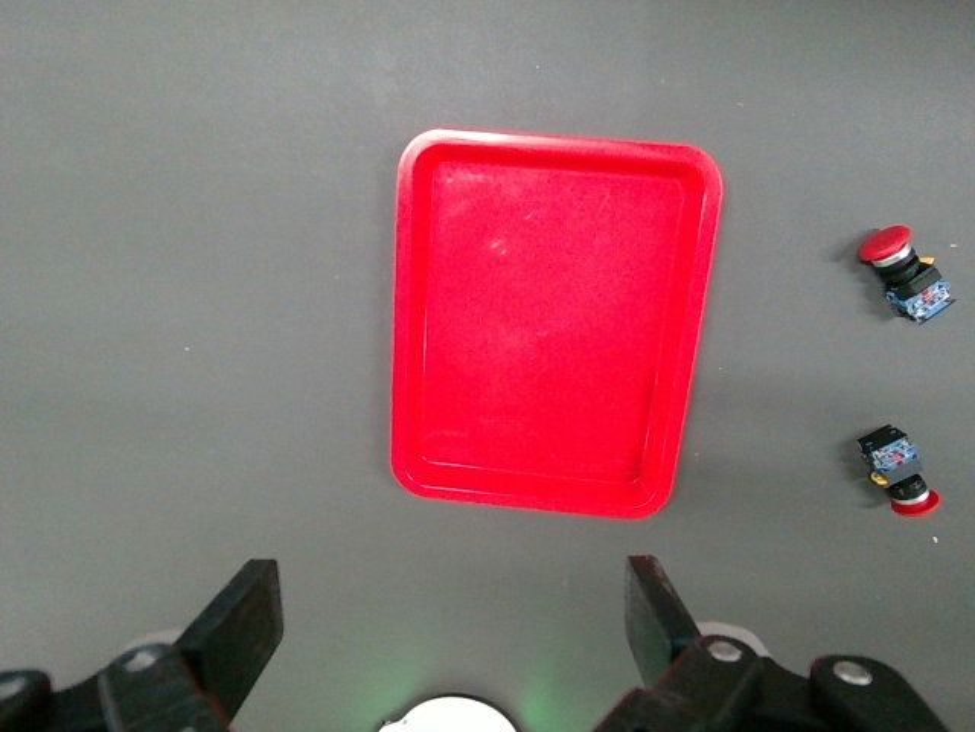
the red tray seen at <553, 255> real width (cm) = 26.7
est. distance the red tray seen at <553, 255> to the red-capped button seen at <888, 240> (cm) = 27.0
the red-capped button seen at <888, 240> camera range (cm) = 47.3
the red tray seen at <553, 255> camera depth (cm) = 51.7
